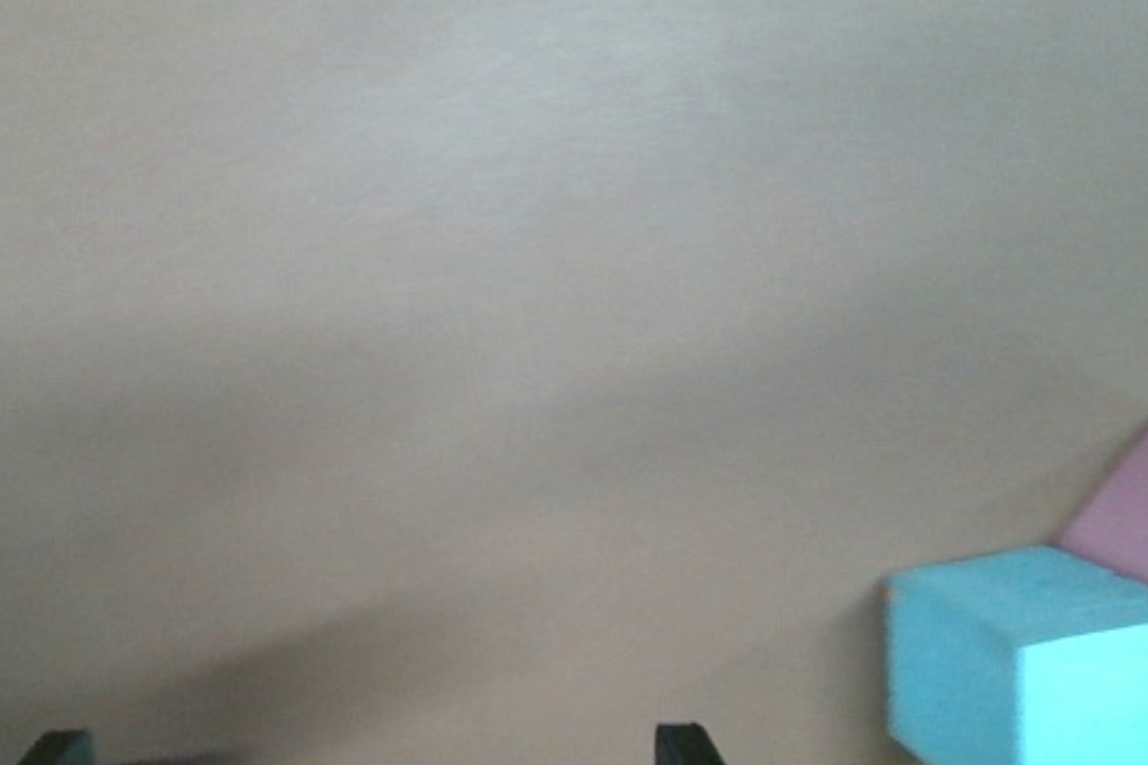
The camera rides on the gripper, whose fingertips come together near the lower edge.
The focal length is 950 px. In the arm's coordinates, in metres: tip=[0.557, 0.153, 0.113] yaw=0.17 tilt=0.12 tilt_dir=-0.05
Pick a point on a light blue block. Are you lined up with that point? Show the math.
Light blue block: at (1051, 675)
Where the gripper would land: (354, 541)
Offset right in the picture ≈ 0.189 m
Offset up in the picture ≈ -0.032 m
Picture right, in the arm's axes = (cos(yaw), sin(yaw)) = (cos(0.17), sin(0.17)) = (0.986, 0.169)
Picture up, in the arm's axes = (-sin(yaw), cos(yaw)) = (-0.169, 0.986)
Move = offset right × picture right + offset up × picture up = 0.189 × (0.986, 0.169) + (-0.032) × (-0.169, 0.986) = (0.192, 0.000) m
Target = tip + move = (0.557, 0.153) + (0.192, 0.000) = (0.749, 0.153) m
Distance to move = √(0.192² + 0.000²) = 0.192 m
Lined up (within 0.02 m)? 0.192 ≥ 0.02, so no
